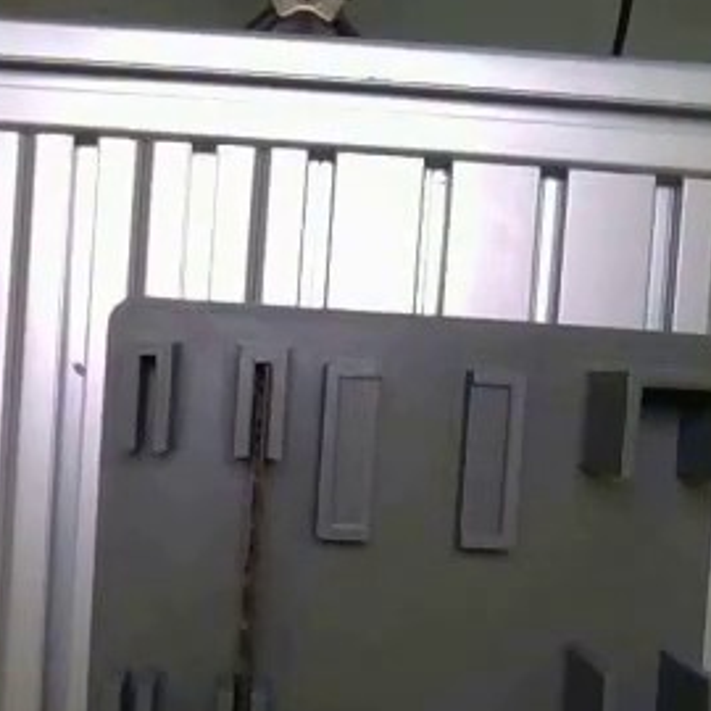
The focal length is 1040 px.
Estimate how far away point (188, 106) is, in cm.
34.8
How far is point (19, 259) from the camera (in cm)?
35.1
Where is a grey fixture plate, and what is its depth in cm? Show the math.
Pixel: (456, 538)
Edge pixels: (93, 612), (698, 651)
Apparent size = √((698 − 93)² + (651 − 612)²) = 606 px
True size ≈ 20.4 cm
Distance = focal length × true size ÷ apparent size = 1040 × 20.4 ÷ 606 = 35.0 cm
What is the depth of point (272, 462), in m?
0.343
